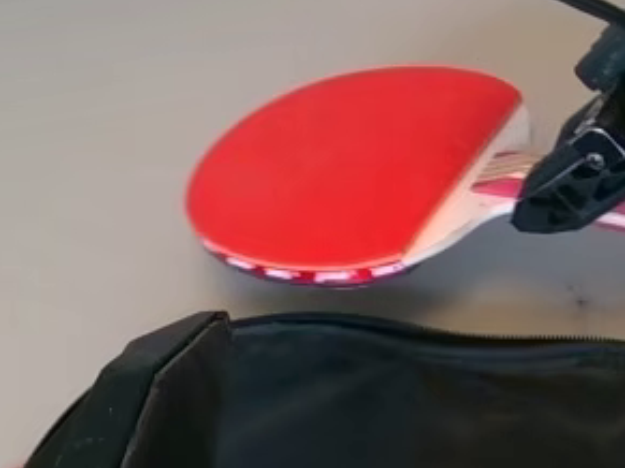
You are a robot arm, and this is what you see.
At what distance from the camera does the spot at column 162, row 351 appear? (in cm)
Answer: 11.2 cm
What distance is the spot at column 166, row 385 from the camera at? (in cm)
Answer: 10.5 cm
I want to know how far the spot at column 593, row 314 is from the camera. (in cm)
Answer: 35.8 cm
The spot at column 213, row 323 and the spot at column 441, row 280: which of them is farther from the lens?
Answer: the spot at column 441, row 280
